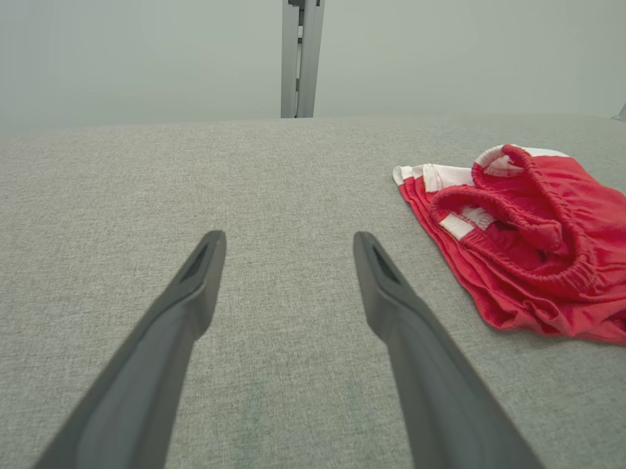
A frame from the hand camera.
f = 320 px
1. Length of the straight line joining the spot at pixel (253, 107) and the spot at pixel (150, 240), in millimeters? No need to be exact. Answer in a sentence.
Measured point to point, the spot at pixel (253, 107) and the spot at pixel (150, 240) are 539 millimetres apart.
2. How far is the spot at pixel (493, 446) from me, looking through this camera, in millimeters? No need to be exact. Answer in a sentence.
The scene depth at the spot at pixel (493, 446) is 55 millimetres.
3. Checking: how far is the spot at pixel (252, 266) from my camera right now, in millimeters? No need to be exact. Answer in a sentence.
The spot at pixel (252, 266) lies at roughly 206 millimetres from the camera.
